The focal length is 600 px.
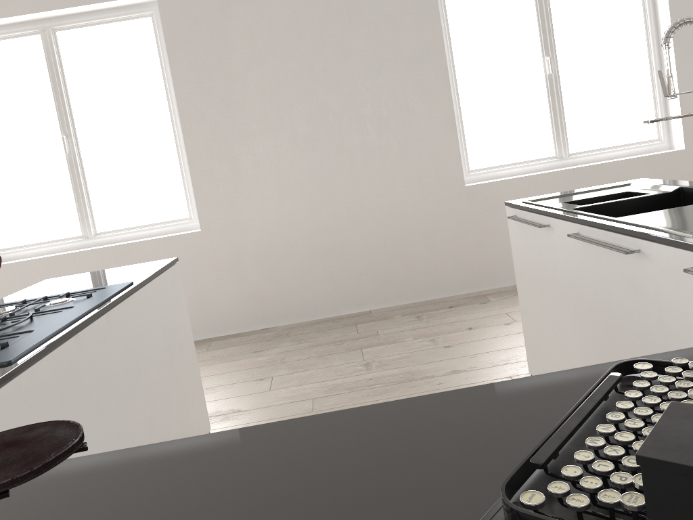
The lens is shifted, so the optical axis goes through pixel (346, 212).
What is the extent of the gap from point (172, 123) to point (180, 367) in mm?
2714

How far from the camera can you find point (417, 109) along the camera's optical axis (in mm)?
4539

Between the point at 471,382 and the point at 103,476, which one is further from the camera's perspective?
the point at 471,382

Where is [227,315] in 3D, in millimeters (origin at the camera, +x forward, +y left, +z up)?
(4609, 920, -794)

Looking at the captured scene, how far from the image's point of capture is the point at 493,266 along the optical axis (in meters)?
4.67

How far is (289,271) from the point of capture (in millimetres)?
4602

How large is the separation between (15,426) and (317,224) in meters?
3.44

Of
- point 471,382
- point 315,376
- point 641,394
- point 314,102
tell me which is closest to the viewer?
point 641,394

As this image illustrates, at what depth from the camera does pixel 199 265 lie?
457 cm

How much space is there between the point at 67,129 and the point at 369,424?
4.55m

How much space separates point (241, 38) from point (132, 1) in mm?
854

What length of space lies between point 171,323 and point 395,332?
1.95 meters

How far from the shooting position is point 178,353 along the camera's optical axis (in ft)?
7.76

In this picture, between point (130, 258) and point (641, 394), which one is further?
point (130, 258)

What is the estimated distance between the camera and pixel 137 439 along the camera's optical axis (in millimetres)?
1798

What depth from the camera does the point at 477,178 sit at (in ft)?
15.7

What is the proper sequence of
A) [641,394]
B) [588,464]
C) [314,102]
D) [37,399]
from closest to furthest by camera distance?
[588,464] → [641,394] → [37,399] → [314,102]

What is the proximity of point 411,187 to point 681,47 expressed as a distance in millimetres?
2334

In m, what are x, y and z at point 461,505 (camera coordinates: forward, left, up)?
(0.51, -0.10, -0.25)

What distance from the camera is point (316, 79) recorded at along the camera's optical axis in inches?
177

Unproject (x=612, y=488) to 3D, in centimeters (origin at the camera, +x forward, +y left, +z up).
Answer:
(48, -21, -22)

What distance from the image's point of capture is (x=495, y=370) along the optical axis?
3.06 metres

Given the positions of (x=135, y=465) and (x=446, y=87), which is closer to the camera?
(x=135, y=465)
